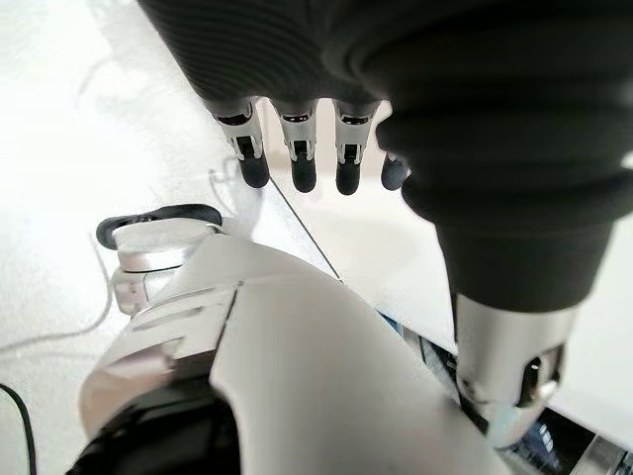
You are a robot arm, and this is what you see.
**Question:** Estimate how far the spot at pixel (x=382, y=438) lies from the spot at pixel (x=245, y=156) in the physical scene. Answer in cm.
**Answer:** Roughly 14 centimeters

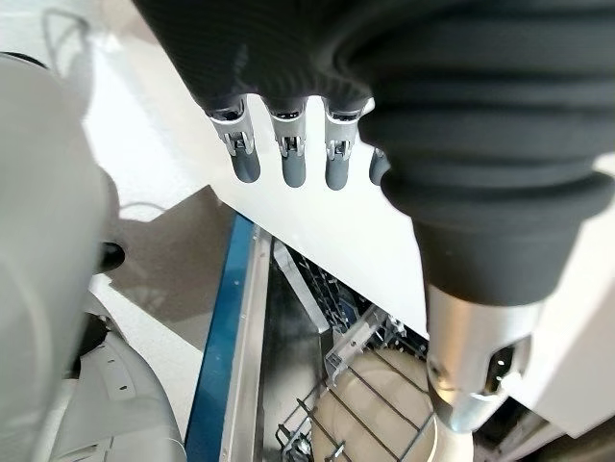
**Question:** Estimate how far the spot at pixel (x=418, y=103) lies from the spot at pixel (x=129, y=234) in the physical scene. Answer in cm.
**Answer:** Roughly 79 centimeters

